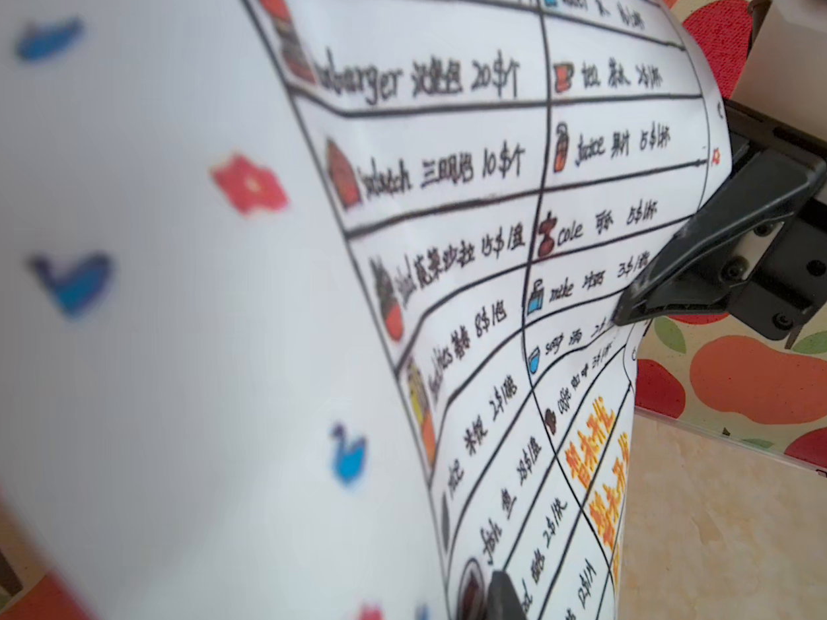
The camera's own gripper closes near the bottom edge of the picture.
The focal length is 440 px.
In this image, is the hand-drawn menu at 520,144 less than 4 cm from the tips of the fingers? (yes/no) No.
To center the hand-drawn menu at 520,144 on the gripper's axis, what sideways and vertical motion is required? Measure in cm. right: 1.0, up: 8.1
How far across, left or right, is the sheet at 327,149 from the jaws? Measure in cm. left: 1.8
